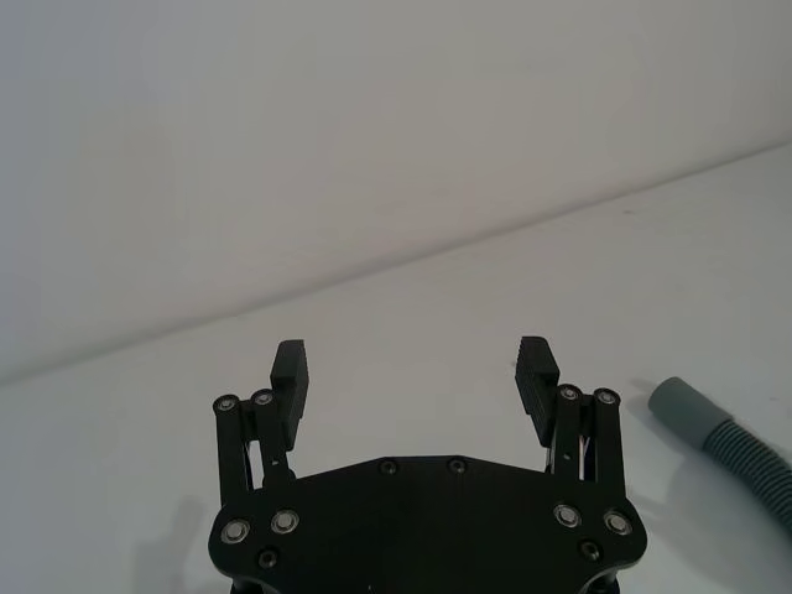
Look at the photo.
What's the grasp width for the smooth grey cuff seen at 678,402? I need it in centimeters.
2.6 centimeters.
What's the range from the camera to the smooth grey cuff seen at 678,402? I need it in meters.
0.281 meters.
